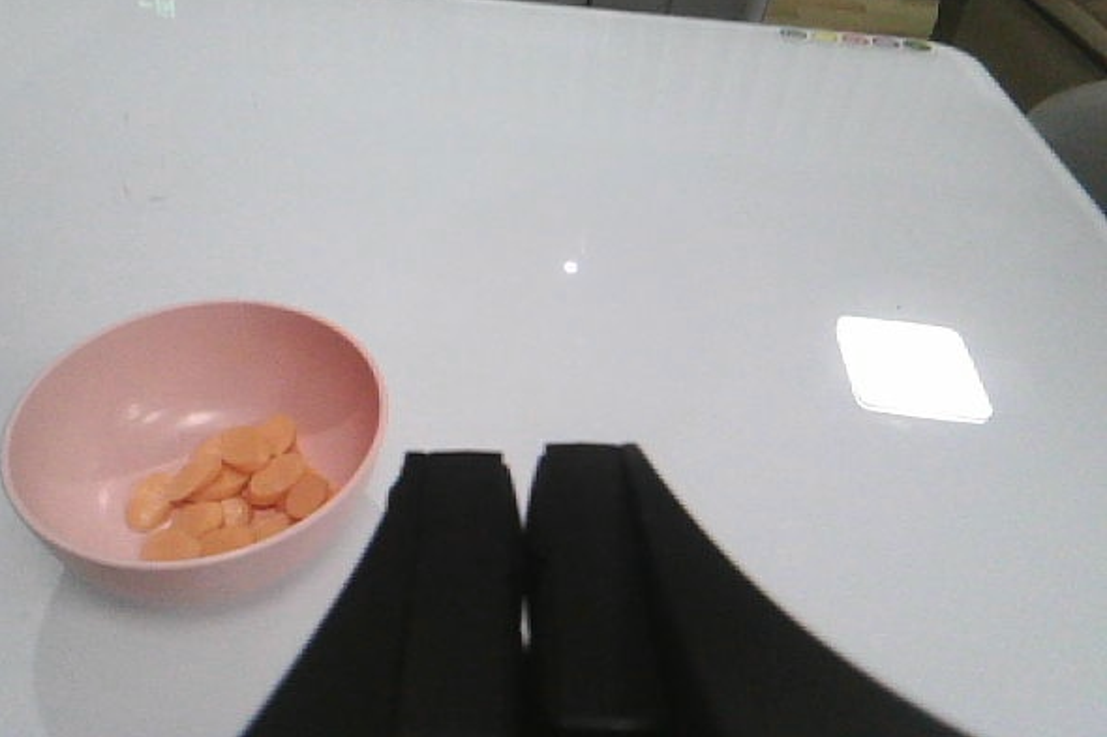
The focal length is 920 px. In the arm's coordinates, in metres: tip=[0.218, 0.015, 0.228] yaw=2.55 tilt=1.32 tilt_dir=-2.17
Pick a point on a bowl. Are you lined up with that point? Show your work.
Bowl: pixel (190, 447)
Spot straight below the gripper: (525, 520)
Error right in the picture ≈ -0.128 m
Error up in the picture ≈ 0.194 m
Picture right, in the arm's axes = (cos(yaw), sin(yaw)) = (cos(2.55), sin(2.55)) = (-0.830, 0.558)
Picture up, in the arm's axes = (-sin(yaw), cos(yaw)) = (-0.558, -0.830)
Move = error right × picture right + error up × picture up = -0.128 × (-0.830, 0.558) + 0.194 × (-0.558, -0.830) = (-0.002, -0.232) m
Target = tip + move = (0.218, 0.015) + (-0.002, -0.232) = (0.216, -0.217) m
Distance to move = √((-0.002)² + (-0.232)²) = 0.232 m
Lined up (within 0.02 m)? 0.232 ≥ 0.02, so no
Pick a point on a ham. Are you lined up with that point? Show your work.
Ham: pixel (229, 488)
Spot straight below the gripper: (525, 520)
Error right in the picture ≈ -0.107 m
Error up in the picture ≈ 0.173 m
Picture right, in the arm's axes = (cos(yaw), sin(yaw)) = (cos(2.55), sin(2.55)) = (-0.830, 0.558)
Picture up, in the arm's axes = (-sin(yaw), cos(yaw)) = (-0.558, -0.830)
Move = error right × picture right + error up × picture up = -0.107 × (-0.830, 0.558) + 0.173 × (-0.558, -0.830) = (-0.008, -0.203) m
Target = tip + move = (0.218, 0.015) + (-0.008, -0.203) = (0.210, -0.188) m
Distance to move = √((-0.008)² + (-0.203)²) = 0.203 m
Lined up (within 0.02 m)? 0.203 ≥ 0.02, so no
